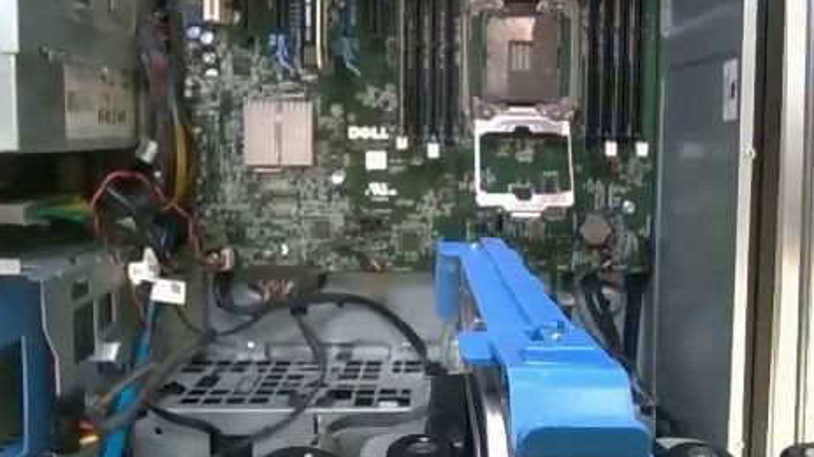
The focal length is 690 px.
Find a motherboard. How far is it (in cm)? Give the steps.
Pixel: (417, 9)
Edge pixels: (181, 36), (654, 36)
Apparent span = 654 - 181 = 473 px
Real span ≈ 30.8 cm
Depth = focal length × real span / apparent span = 690 × 30.8 / 473 = 44.9 cm
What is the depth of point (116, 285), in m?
0.393
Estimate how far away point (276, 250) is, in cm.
45.9
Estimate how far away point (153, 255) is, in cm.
40.5
